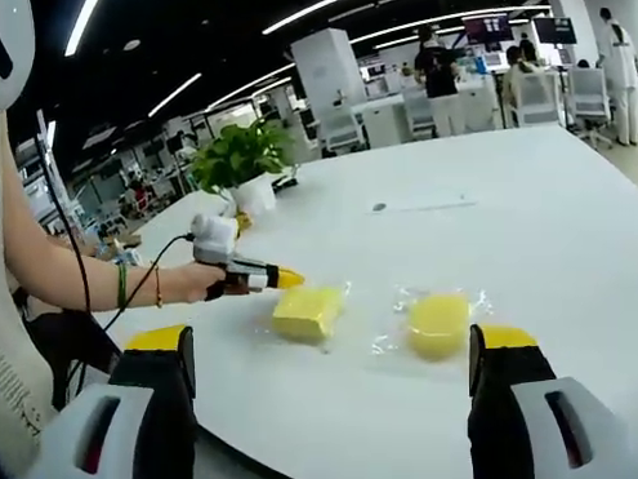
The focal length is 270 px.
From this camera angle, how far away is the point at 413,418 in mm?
231

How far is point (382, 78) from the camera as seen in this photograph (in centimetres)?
494.1

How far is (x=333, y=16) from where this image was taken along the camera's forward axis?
4.005 m

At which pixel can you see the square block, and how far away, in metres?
(307, 311), 0.383 metres

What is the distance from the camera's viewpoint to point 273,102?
5.048 meters

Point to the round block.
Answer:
[438,324]

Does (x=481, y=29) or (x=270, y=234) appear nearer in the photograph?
(x=270, y=234)

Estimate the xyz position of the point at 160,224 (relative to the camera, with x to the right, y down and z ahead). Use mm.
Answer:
(-954, -70, 1438)

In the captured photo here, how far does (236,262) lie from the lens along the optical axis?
432 millimetres

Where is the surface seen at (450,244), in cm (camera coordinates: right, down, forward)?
(23.6, 1.4, 45.1)

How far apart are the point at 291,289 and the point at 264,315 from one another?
7.9 cm

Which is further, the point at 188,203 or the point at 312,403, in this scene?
the point at 188,203

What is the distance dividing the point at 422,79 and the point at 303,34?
3512mm

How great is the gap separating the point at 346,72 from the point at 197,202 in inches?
171.55

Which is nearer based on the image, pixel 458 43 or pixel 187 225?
pixel 187 225

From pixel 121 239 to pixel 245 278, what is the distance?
1.286m

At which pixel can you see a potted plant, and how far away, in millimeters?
[239, 156], 768 millimeters

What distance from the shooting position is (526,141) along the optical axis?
0.693m

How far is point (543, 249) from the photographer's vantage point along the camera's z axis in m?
0.332

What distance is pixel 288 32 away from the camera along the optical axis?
418.5 cm
